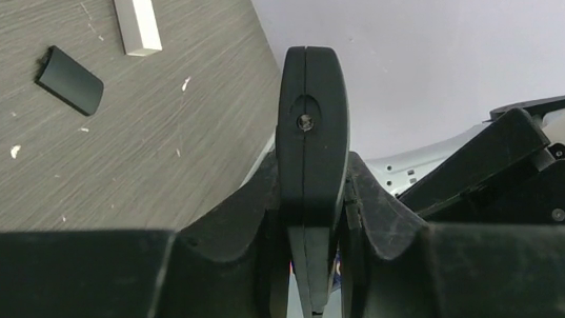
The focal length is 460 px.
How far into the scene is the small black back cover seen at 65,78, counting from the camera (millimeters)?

It's about 373 millimeters away.

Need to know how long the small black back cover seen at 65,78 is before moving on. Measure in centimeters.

Roughly 5.5 centimeters at its longest.

